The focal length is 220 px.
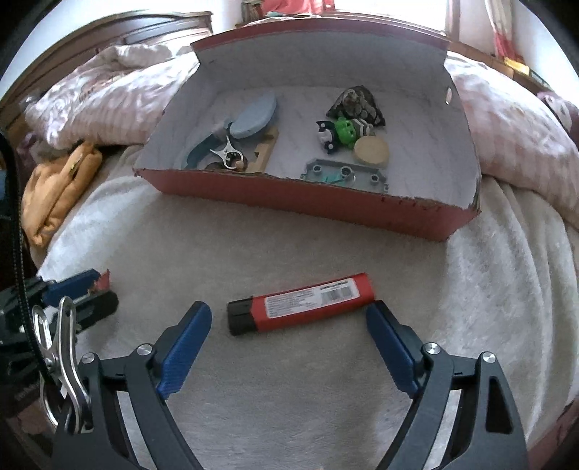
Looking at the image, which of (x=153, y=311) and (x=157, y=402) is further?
(x=153, y=311)

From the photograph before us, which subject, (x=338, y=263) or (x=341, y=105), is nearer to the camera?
(x=338, y=263)

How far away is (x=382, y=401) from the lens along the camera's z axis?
87 mm

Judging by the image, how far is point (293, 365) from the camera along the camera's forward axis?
105mm

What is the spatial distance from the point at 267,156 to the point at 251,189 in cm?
5.5

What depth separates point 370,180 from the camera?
0.513 feet

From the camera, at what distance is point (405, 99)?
0.182 metres

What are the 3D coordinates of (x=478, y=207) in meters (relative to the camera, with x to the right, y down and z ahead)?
(0.110, -0.021, 0.094)

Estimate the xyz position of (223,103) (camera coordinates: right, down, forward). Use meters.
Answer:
(-0.082, -0.175, 0.230)

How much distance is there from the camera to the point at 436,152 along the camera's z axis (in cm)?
15.9

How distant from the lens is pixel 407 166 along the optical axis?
0.525 feet

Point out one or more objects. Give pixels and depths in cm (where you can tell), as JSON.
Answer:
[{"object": "red cardboard box", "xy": [326, 203], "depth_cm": 13.7}, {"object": "white fleece blanket", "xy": [489, 289]}, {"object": "black cap", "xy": [242, 317], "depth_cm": 11.3}, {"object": "pale blue disc", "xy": [255, 116], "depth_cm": 18.2}]

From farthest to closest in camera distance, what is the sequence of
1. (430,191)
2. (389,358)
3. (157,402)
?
(430,191)
(389,358)
(157,402)

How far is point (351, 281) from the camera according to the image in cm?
11.8

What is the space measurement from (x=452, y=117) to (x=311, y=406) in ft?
0.774

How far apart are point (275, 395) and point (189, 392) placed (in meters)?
0.050

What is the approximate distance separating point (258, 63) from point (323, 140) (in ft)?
0.441

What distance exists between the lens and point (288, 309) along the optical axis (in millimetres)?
113
